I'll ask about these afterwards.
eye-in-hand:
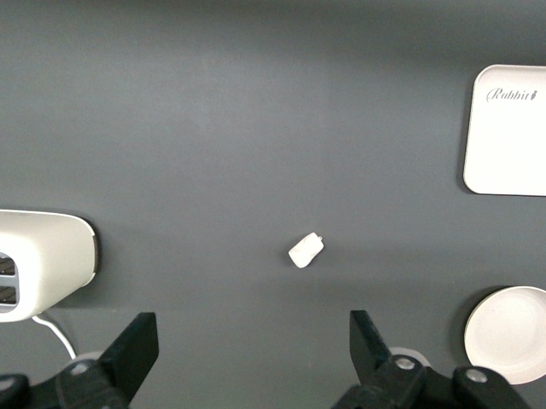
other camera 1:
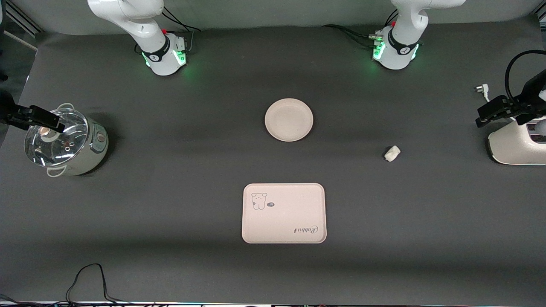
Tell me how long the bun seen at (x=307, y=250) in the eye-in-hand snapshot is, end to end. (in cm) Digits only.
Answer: 6.7
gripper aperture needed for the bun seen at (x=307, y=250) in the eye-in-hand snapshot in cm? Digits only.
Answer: 3.8
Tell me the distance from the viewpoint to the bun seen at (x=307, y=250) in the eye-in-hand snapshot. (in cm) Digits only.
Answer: 58.3
